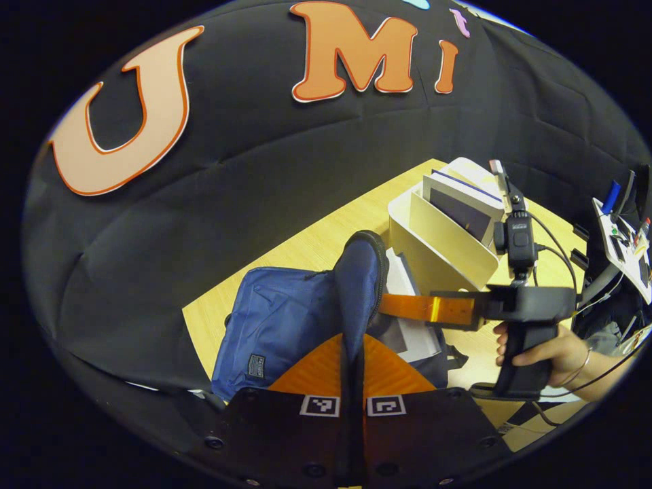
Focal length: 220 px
**Question:** For my depth test, please say which of the point at (211, 214) and the point at (376, 140) is the farther object.
**Answer:** the point at (376, 140)

**Question:** Which is the more distant of the point at (193, 352) and the point at (496, 123)?
**Answer:** the point at (496, 123)

**Question:** What's the range from the camera to the point at (312, 272)? A rough figure will do.
**Answer:** roughly 0.42 meters

**Question:** Find the distance between the point at (194, 257) and the camera. A rough figure will do.
**Answer:** roughly 0.44 meters

**Question:** what is distance of the point at (436, 221) to the camera
A rough figure will do.
**Answer:** roughly 0.39 meters

**Question:** Length of the straight line joining the point at (194, 257) and the point at (496, 123)? A rough figure will do.
**Answer:** roughly 1.50 meters

**Question:** How far apart, point to point, are the point at (193, 352) and the point at (436, 221)? A rough figure will do.
**Answer:** roughly 0.77 meters

**Question:** Tell me how far it is between the point at (312, 272) and the point at (376, 140). A rough figure will do.
**Answer:** roughly 0.43 meters

